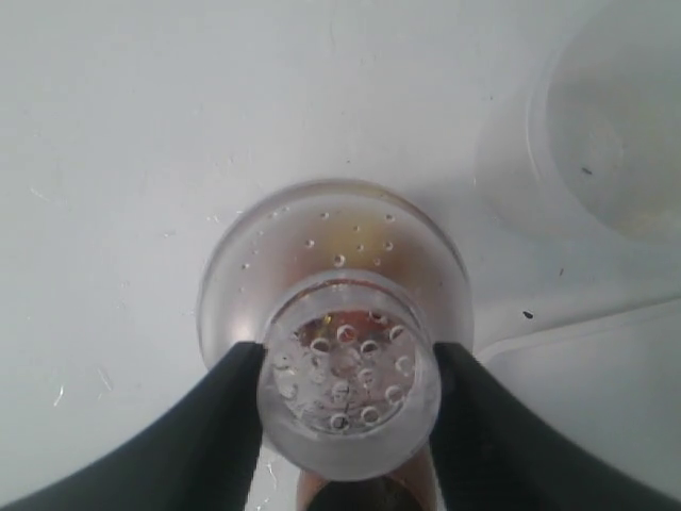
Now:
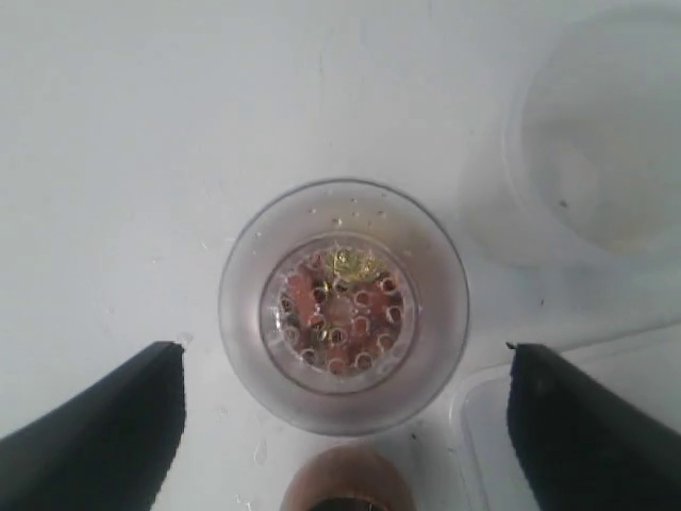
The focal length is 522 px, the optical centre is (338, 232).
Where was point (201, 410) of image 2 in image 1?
hidden
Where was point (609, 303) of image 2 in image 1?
[627, 273]
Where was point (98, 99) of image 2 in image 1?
[100, 65]
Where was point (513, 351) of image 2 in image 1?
[530, 322]
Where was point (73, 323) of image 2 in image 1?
[89, 295]
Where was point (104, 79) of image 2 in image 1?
[105, 43]
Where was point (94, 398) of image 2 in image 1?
on the gripper
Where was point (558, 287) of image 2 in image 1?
[575, 257]
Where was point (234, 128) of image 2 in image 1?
[242, 95]
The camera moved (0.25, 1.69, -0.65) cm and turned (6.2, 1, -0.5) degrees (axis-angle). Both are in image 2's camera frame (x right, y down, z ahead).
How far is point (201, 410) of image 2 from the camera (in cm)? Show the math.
Match in image 1: hidden, so can't triangulate
Depth by eye ≈ 32.4 cm
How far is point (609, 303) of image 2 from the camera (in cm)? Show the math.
Match in image 1: (627, 273)
Lens distortion: small
With the camera's turn undone = (627, 273) rotated by (-6.2, -1, 0.5) degrees = (619, 332)
Shift in y = 332 − 303 = 29 px
Pixels from centre = 332 − 232 = 100 px
Depth = (focal length × move down − pixels from centre × move ahead) / shift = (522 × 1.69 − 100 × (-0.65)) / 29 = (882.18 − (-65)) / 29 = 947.18 / 29 = 32.7 cm
